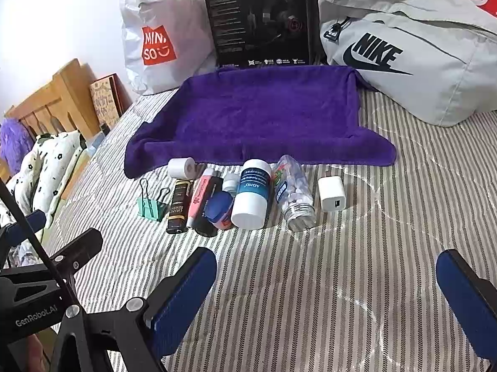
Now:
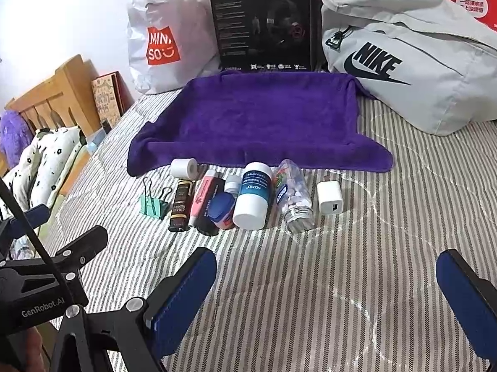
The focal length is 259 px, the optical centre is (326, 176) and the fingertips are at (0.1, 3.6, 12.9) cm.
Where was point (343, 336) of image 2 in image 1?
[348, 339]
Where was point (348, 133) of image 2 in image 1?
[349, 126]
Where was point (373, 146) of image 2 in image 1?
[376, 139]
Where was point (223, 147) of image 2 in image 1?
[221, 145]
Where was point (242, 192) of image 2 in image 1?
[241, 191]
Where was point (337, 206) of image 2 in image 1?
[339, 203]
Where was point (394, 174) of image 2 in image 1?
[398, 167]
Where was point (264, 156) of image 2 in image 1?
[263, 153]
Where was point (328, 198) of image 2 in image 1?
[330, 194]
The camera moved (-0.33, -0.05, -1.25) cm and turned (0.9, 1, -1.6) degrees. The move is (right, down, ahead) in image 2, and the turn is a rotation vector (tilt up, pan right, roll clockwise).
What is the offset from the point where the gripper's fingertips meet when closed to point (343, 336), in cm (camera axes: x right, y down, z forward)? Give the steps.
Match in image 1: (348, 339)
Lens distortion: too large to triangulate
Depth by eye ≈ 20.2 cm
Right of the camera ≈ 1.5 cm
Down from the camera ≈ 14.5 cm
From the fingertips = (right, down, depth) − fingertips = (1.5, 14.5, 20.2) − (0.1, 3.6, 12.9) = (1.4, 10.9, 7.3) cm
Is that point where the fingertips would close? no
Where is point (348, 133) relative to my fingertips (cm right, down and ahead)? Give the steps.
Match in image 1: (349, 126)
Lens distortion: small
Without the rotation = (349, 126) rotated by (-0.9, -1, 1.6) degrees = (346, 131)
Parallax in x = 346 − 348 = -2 px, too small to triangulate
Depth by eye ≈ 34.1 cm
Right of the camera = (x − centre x) × depth ÷ focal length = (348 − 326) × 34.1 ÷ 259 = 2.9 cm
Down from the camera = (y − centre y) × depth ÷ focal length = (133 − 176) × 34.1 ÷ 259 = -5.7 cm
From the fingertips = (right, down, depth) − fingertips = (2.9, -5.7, 34.1) − (0.1, 3.6, 12.9) = (2.8, -9.3, 21.2) cm
Is that point where the fingertips would close? no
